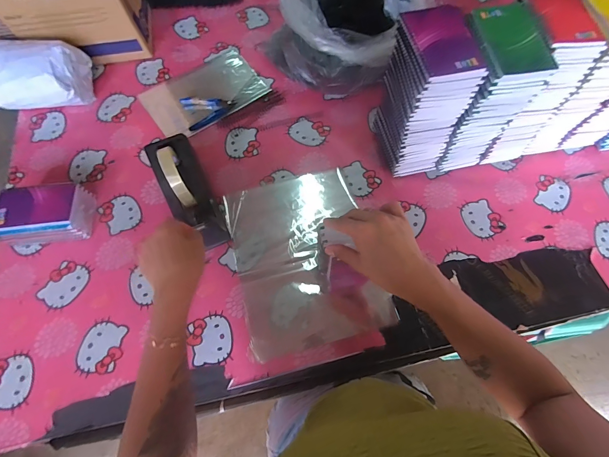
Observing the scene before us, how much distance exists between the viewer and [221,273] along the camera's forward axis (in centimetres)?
60.2

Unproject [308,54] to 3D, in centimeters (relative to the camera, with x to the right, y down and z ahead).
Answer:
(1.2, -35.6, 66.4)

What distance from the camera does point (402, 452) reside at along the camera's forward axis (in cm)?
23.1

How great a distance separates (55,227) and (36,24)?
469 millimetres

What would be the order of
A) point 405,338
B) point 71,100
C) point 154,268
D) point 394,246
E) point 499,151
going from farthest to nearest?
point 71,100 → point 499,151 → point 405,338 → point 154,268 → point 394,246

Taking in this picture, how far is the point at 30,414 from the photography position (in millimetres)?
531

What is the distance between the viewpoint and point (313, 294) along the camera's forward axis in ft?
1.944

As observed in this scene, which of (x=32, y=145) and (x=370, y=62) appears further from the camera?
(x=32, y=145)

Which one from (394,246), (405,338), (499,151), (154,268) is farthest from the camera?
(499,151)

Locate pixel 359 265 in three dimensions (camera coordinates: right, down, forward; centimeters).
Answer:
(6.6, 4.4, 37.4)

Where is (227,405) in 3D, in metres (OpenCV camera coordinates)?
(-0.128, 0.301, 0.554)

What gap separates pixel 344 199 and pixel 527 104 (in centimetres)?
33.8

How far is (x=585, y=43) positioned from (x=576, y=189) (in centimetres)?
33.2

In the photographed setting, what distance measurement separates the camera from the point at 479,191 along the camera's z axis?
0.644 meters

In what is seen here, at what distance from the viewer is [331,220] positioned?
0.411 m

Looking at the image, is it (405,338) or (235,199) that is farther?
(235,199)

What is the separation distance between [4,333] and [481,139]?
90.2 cm

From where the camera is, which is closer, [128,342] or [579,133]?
[128,342]

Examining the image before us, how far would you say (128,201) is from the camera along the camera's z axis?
2.214 ft

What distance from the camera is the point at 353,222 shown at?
1.221 feet

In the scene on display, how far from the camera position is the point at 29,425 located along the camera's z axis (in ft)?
1.731

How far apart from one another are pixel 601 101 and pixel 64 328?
3.365ft

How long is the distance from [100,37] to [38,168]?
0.326 m
